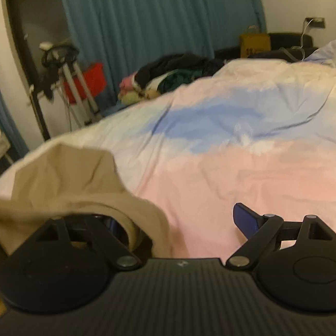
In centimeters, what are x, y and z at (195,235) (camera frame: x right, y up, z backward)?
(3.1, -7.8, -21.1)

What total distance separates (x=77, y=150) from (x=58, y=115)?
1436 mm

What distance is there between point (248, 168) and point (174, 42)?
1480mm

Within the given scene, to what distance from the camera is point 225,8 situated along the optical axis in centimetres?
118.5

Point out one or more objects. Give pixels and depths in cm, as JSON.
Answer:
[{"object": "blue curtain", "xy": [155, 33], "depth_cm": 126.6}]

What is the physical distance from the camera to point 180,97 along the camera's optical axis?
536mm

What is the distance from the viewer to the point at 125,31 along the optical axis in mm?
1213

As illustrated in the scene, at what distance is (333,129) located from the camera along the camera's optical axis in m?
0.260

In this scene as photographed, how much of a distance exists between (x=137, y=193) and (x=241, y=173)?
0.514ft

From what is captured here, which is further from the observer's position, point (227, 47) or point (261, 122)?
point (227, 47)

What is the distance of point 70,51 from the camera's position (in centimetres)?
96.4

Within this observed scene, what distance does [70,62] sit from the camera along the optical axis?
0.961 m

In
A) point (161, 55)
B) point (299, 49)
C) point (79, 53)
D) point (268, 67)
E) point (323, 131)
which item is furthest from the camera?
point (161, 55)

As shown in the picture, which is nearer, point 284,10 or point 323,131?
point 323,131

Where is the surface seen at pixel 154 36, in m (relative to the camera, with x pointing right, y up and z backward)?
(-0.131, 1.046, -1.278)

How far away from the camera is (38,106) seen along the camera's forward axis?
0.960 metres

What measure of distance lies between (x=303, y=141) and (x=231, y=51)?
1.513m

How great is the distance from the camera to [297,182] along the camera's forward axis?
0.692ft
